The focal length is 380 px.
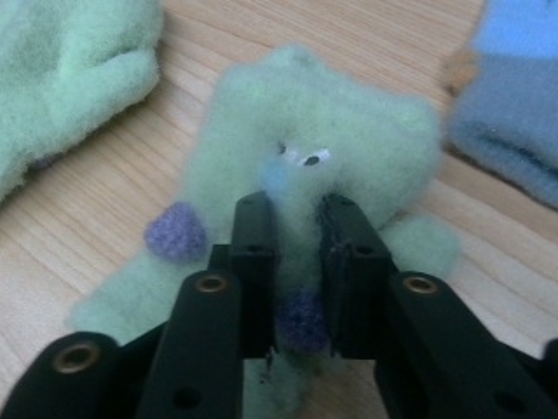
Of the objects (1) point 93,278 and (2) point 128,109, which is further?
(2) point 128,109

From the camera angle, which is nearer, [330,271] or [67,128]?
[330,271]

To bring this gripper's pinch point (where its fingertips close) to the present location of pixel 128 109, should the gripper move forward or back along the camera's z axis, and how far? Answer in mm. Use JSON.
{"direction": "forward", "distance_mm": 27}

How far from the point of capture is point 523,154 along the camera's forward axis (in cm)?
11.5

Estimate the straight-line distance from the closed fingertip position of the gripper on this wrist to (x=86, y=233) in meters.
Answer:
0.065

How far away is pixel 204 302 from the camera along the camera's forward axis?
6.2cm

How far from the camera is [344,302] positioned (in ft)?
0.242

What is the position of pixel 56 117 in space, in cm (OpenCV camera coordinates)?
(-7.2, -3.0, 11.8)

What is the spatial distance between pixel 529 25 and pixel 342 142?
10.4 cm

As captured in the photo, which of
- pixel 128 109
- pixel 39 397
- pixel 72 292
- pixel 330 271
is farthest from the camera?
pixel 128 109

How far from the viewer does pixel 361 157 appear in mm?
96

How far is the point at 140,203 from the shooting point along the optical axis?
0.406ft

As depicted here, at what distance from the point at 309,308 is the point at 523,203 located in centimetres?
8.3

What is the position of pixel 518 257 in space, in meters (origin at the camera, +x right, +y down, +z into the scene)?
(0.071, 0.014, 0.117)

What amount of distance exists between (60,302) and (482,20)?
182mm

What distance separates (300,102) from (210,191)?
0.109 ft

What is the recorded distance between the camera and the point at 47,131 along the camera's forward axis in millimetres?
116

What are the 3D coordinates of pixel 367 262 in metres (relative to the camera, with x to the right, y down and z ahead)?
(0.016, 0.010, 0.072)

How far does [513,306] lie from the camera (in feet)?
0.364

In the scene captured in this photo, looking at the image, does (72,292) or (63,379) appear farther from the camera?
(72,292)

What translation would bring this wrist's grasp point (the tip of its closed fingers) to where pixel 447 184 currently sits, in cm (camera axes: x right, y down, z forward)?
(5.3, -1.5, 1.4)

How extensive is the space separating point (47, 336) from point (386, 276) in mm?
97

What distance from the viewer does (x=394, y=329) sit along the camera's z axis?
0.064m

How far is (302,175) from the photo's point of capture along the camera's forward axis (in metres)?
0.095

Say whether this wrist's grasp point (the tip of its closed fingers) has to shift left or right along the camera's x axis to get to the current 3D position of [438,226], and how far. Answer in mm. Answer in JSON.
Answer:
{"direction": "right", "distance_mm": 43}

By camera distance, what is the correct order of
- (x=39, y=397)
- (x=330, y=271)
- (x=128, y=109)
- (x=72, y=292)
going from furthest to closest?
(x=128, y=109) > (x=72, y=292) > (x=330, y=271) > (x=39, y=397)

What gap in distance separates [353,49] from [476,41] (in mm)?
45
